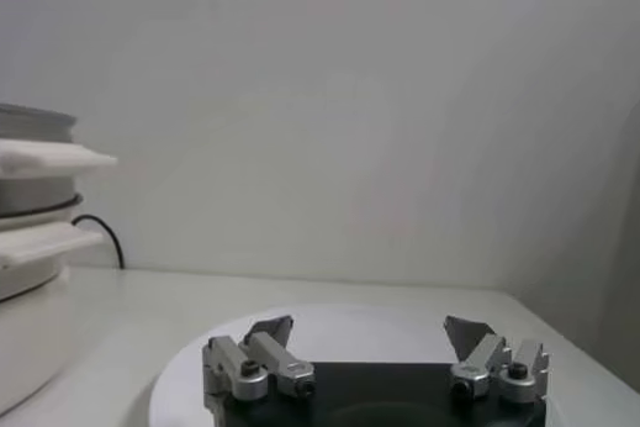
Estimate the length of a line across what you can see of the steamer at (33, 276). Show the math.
Physical size ≈ 21.2 cm
Endpoints: (33, 109), (33, 390)
Size in the image = 390 - 109 = 281 px
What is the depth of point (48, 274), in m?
0.319
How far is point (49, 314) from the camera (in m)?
0.323
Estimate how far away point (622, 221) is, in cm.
68.2
